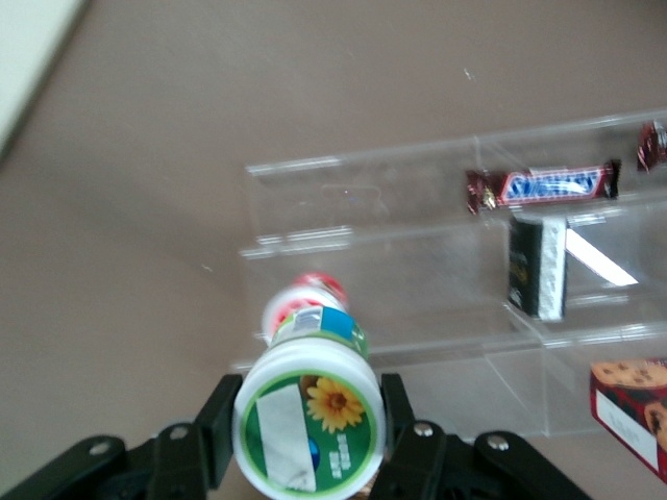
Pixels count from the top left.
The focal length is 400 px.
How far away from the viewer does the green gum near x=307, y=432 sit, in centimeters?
Approximately 13.1 centimeters
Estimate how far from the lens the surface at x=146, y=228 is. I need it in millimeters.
Approximately 446 millimeters
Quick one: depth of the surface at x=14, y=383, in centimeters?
Approximately 47.3 centimeters
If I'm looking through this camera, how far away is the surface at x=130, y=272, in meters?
Approximately 0.453 meters
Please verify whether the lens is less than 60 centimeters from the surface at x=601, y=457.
Yes
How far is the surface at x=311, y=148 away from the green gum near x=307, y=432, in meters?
Approximately 0.343 meters
